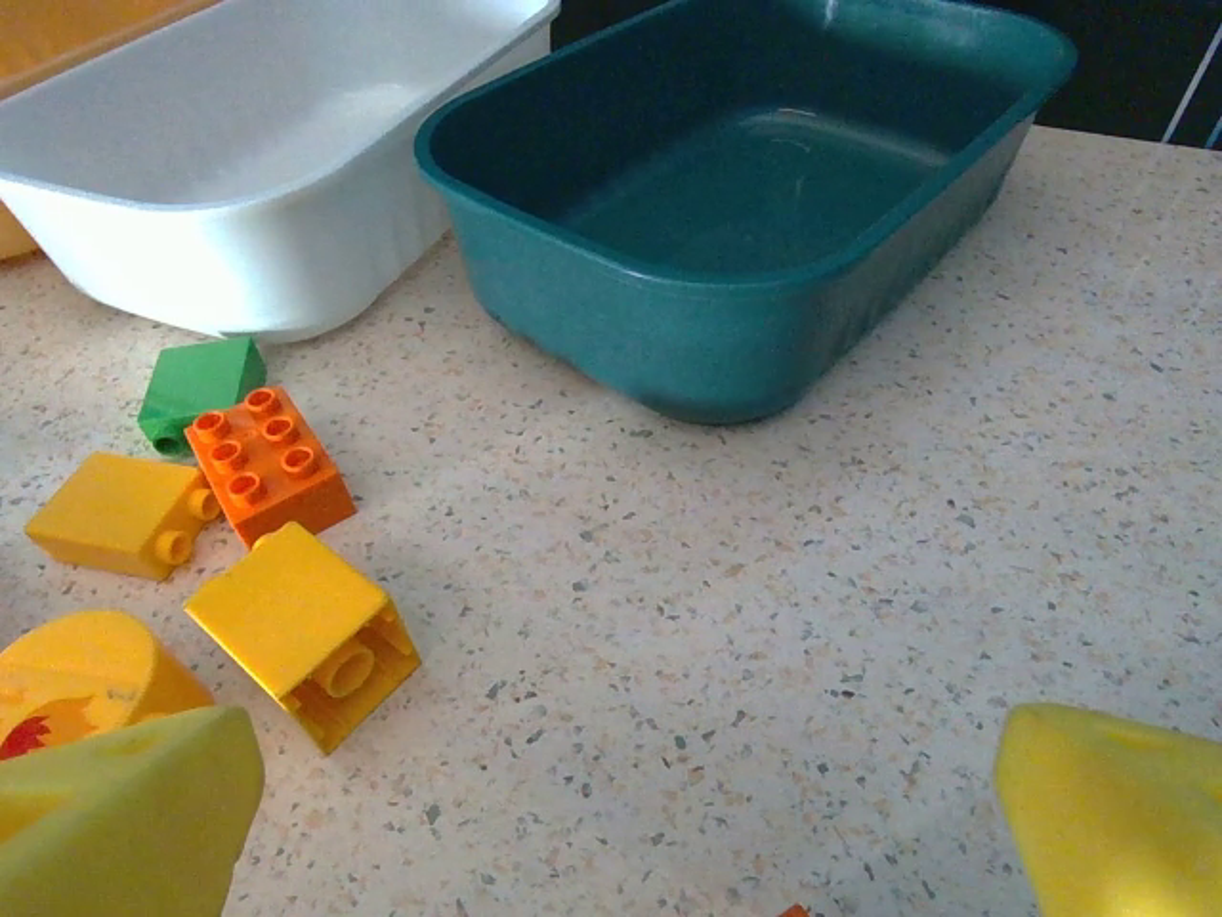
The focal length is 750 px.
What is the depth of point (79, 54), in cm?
31.1
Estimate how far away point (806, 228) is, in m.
0.315
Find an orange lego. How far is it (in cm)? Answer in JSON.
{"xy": [264, 463], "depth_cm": 21.8}
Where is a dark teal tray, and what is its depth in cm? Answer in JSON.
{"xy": [697, 199], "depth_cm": 33.7}
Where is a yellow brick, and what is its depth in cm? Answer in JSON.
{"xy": [316, 631], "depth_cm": 16.6}
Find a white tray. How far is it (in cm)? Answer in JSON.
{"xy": [214, 176], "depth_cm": 36.3}
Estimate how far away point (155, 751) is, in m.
0.077
